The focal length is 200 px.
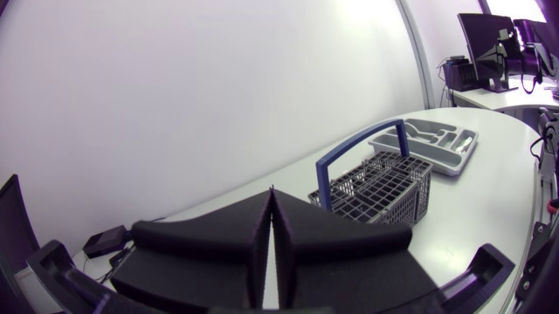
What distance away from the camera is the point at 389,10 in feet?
3.204

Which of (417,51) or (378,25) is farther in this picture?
(378,25)

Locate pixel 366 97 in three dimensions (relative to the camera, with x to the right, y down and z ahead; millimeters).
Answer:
(517, -245, 971)

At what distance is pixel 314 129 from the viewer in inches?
34.87

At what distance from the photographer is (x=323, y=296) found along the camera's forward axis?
31 mm

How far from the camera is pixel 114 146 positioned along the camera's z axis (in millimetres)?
606

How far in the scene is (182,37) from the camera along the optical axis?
640 millimetres

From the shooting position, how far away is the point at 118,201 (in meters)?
0.631

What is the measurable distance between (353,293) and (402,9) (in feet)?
4.155

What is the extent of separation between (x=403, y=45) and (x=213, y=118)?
1.334 meters

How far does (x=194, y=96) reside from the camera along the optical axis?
695mm

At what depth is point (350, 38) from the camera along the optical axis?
0.890 metres

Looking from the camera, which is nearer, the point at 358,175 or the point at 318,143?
the point at 358,175

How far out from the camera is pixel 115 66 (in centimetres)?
56.2

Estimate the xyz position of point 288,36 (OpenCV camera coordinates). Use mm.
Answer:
(76, -466, 780)

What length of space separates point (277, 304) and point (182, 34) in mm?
877

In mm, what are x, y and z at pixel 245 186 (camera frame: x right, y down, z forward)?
(-104, 179, 788)

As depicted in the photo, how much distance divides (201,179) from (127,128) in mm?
364

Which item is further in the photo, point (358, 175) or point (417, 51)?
point (417, 51)

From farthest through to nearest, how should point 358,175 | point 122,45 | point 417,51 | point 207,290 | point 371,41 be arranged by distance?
point 371,41 > point 417,51 > point 122,45 > point 358,175 > point 207,290

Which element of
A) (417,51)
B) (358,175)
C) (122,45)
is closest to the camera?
(358,175)

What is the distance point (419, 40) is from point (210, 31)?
3.508 feet

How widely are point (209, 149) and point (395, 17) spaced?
1.478 metres
